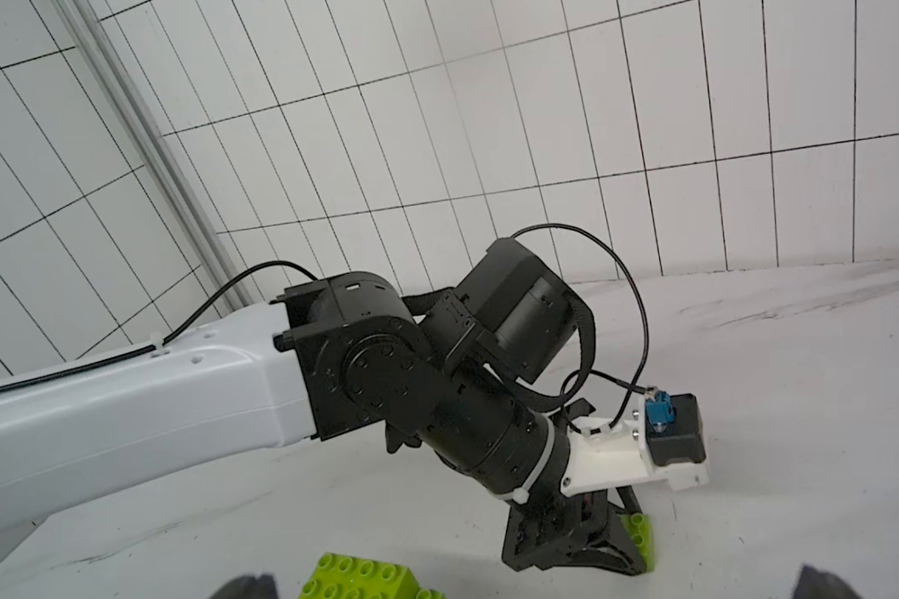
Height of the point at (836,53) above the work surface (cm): 21.9
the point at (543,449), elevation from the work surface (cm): 12.8
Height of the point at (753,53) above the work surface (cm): 23.3
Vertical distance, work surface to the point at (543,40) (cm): 28.9
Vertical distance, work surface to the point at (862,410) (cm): 0.0
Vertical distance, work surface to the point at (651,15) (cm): 28.8
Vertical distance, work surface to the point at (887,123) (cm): 14.7
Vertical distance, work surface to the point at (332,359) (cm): 24.2
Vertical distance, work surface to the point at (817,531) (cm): 0.0
